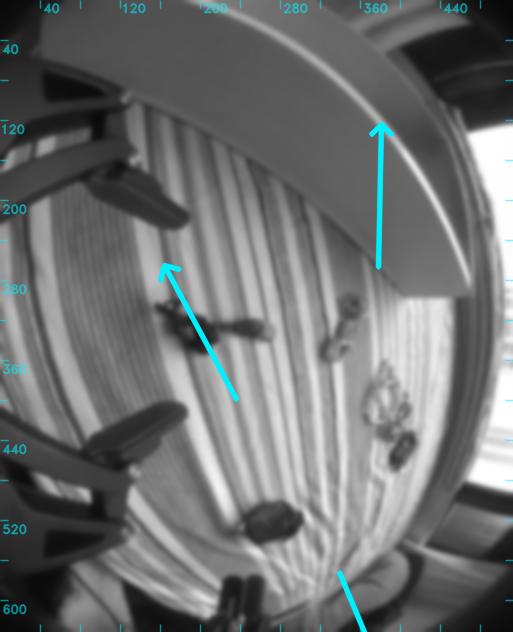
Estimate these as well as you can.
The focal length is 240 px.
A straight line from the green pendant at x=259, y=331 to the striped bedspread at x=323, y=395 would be 9.3 centimeters long.
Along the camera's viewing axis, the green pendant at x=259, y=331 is 16.1 centimeters out.
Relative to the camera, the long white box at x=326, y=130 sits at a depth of 11.0 centimeters.
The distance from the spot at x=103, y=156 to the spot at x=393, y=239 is 21.5 centimeters.
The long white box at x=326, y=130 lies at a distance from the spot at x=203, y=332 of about 14.3 centimeters.
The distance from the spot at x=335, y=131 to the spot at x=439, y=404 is 55.9 centimeters.
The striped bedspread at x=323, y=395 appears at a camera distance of 20.1 centimeters.
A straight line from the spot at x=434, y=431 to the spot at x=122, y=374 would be 62.7 centimeters long.
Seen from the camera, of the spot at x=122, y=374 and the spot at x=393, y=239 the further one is the spot at x=393, y=239.
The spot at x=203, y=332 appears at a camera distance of 14.0 centimeters.
